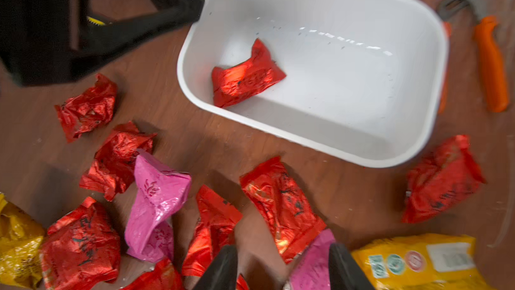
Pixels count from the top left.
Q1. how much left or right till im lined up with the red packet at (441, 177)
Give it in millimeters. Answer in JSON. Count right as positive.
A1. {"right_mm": 152}

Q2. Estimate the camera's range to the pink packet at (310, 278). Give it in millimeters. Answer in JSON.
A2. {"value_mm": 193}

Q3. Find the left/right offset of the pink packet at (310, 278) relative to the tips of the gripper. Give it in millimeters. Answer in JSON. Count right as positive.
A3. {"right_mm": 22}

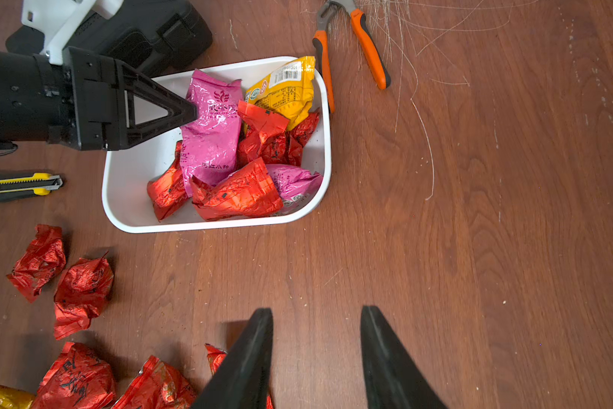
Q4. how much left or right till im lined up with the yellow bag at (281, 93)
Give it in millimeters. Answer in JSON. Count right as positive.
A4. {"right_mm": -38}

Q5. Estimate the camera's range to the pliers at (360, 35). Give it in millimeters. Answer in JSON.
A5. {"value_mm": 319}

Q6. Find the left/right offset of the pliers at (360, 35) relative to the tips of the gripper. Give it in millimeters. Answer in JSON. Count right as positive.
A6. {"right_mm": 49}

